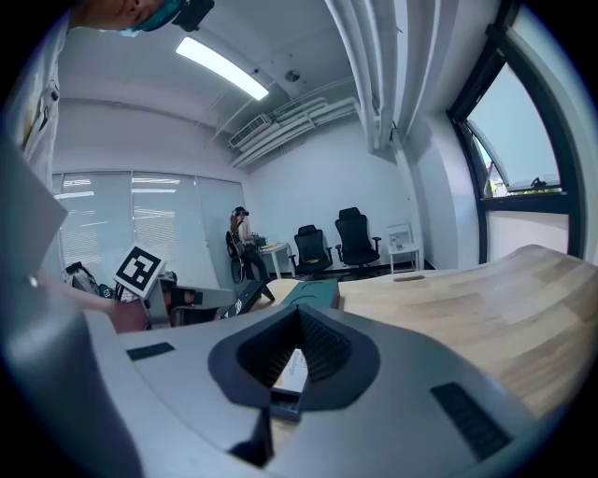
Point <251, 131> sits 2.11 m from the camera.
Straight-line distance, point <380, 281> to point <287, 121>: 2.73 m.
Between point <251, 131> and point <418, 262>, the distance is 3.36 m.
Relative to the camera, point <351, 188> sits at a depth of 2.23 m.
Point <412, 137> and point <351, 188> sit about 1.18 m from each other.
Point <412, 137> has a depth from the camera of 1.25 m.
